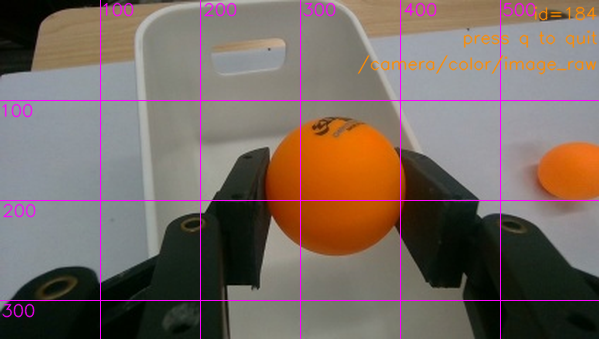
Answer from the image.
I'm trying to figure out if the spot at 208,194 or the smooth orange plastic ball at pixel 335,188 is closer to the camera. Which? the smooth orange plastic ball at pixel 335,188
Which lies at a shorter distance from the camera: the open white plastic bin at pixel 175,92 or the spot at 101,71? the open white plastic bin at pixel 175,92
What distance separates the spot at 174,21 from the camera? 139 millimetres
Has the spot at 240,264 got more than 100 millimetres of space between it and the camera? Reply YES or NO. NO
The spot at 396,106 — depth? 122 millimetres
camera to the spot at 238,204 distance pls 74 millimetres
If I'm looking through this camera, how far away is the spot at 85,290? 55 millimetres
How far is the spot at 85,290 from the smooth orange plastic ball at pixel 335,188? 57 millimetres
